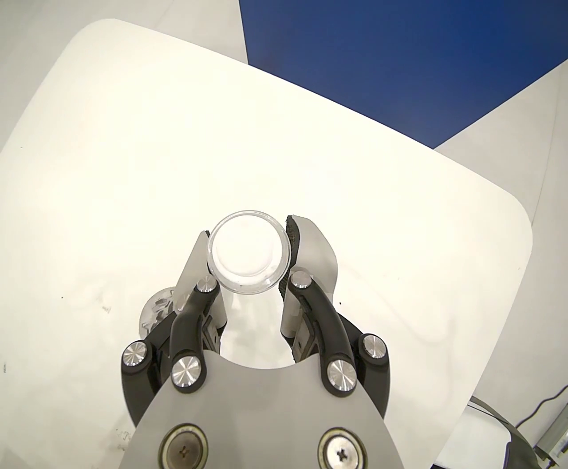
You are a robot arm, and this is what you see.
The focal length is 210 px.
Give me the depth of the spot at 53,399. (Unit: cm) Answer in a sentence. The spot at 53,399 appears at a camera distance of 20.0 centimetres.
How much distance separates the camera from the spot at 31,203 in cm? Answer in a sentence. The spot at 31,203 lies at roughly 22.4 centimetres from the camera.
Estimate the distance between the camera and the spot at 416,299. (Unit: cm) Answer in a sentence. Looking through the camera, the spot at 416,299 is about 19.5 centimetres away.
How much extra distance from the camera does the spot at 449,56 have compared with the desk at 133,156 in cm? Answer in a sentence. The front-to-back separation from the desk at 133,156 back to the spot at 449,56 is 12.3 centimetres.
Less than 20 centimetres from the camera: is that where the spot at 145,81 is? nope
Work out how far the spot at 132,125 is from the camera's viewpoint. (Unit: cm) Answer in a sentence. The spot at 132,125 appears at a camera distance of 23.0 centimetres.
